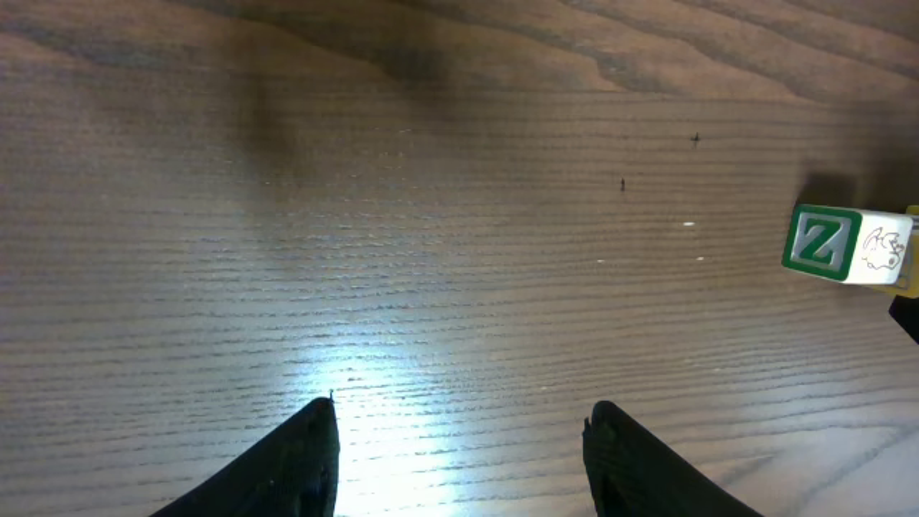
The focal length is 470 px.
The gap from the gripper tips to the green-faced cube is around 192 mm.
